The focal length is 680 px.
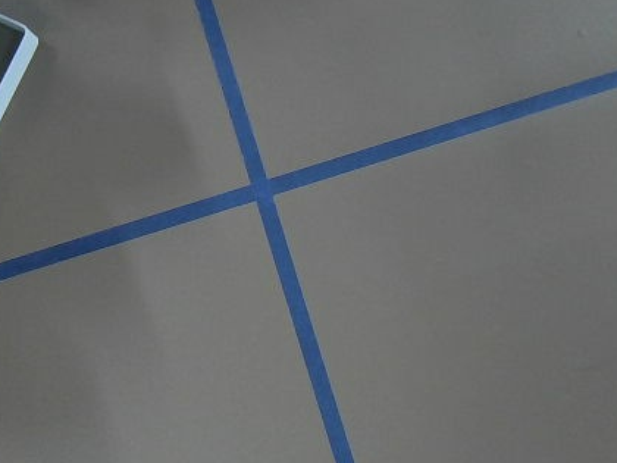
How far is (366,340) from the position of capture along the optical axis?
1.248 ft

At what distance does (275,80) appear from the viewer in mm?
405

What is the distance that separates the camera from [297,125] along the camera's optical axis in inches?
15.76

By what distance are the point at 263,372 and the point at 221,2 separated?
0.217 metres

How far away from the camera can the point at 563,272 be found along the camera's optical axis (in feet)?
1.243

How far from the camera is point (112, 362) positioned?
38.7 cm

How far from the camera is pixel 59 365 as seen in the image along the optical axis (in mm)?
389

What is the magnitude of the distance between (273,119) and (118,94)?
91mm

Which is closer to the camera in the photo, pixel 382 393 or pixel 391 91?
pixel 382 393

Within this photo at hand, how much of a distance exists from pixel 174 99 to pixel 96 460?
20.9cm

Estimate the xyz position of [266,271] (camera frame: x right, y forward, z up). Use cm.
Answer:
(-2.4, 38.9, -2.3)

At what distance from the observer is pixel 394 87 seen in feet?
1.313

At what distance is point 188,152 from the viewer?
0.402 meters

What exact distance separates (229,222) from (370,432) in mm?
143

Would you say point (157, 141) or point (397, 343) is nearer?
point (397, 343)

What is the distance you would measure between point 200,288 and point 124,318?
46 mm

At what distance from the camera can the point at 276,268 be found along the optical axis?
389 millimetres

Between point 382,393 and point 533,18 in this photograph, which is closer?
point 382,393

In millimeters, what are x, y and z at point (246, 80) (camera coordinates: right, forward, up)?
(-36, 406, 88)

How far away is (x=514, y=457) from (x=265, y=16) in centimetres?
29.0

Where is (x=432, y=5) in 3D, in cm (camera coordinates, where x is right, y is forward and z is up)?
(7.3, 40.6, 13.3)
